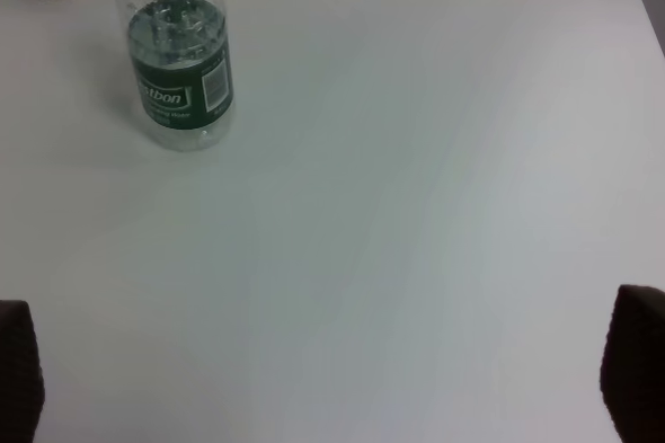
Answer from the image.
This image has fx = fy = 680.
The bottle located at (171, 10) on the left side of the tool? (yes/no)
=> yes
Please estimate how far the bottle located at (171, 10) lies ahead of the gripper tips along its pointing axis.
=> 27.2 cm
